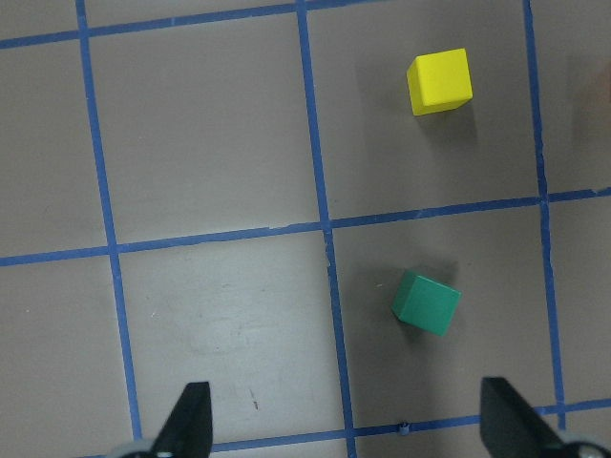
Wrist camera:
Query: So how far away from us is the spot at pixel x=450, y=229 in this picture, in cm? Reply in plain English.
Result: Close to 48.9 cm.
Query: In the actual world, the spot at pixel x=450, y=229 is how far from the spot at pixel x=73, y=239, in cm? Reply in plain English.
Result: It comes to 41.7 cm.
Query: Please report the distance between the lens and the spot at pixel x=534, y=216. Use cm. Reply in plain English.
Result: About 48.8 cm from the camera.
Query: In the actual world, the spot at pixel x=288, y=16 is how far from the spot at pixel x=534, y=216, in cm? Reply in plain English.
Result: It comes to 34.6 cm.
